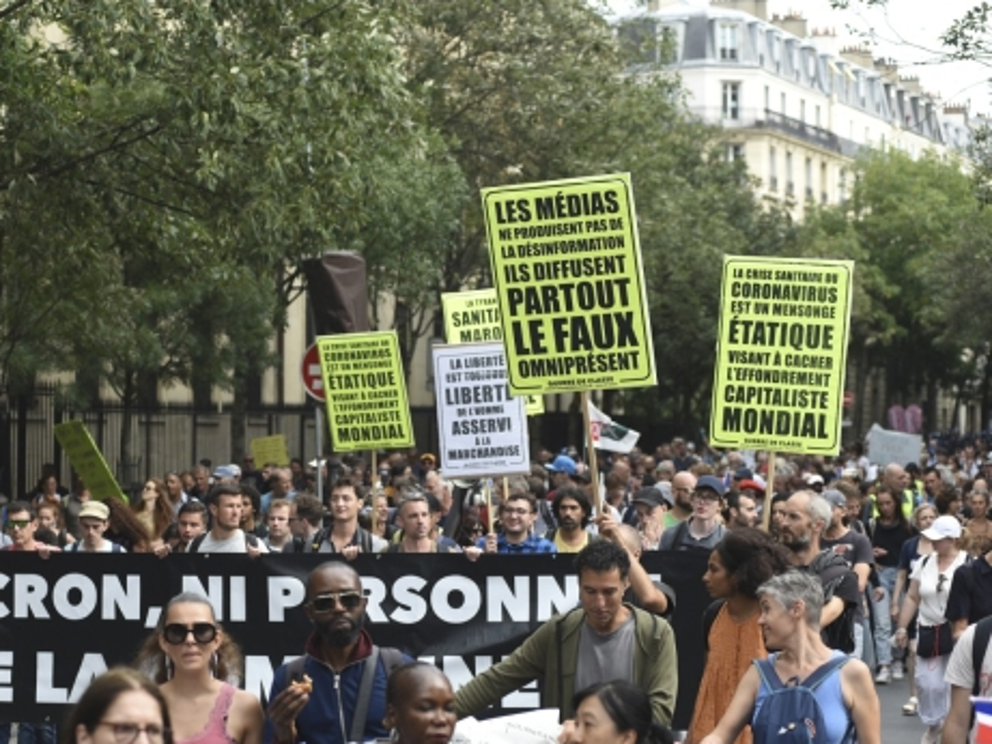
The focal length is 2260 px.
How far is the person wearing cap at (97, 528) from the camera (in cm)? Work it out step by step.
Edges: (67, 549), (125, 549)
True span ≈ 31.5 cm
Span in pixels = 125 - 67 = 58 px
Depth = focal length × true span / span in pixels = 2260 × 31.5 / 58 = 1227.4 cm
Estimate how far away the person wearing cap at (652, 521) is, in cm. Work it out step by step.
Edges: (647, 486), (656, 549)
True span ≈ 39.8 cm
Span in pixels = √((656 - 647)² + (549 - 486)²) = 64 px
Depth = focal length × true span / span in pixels = 2260 × 39.8 / 64 = 1405.4 cm
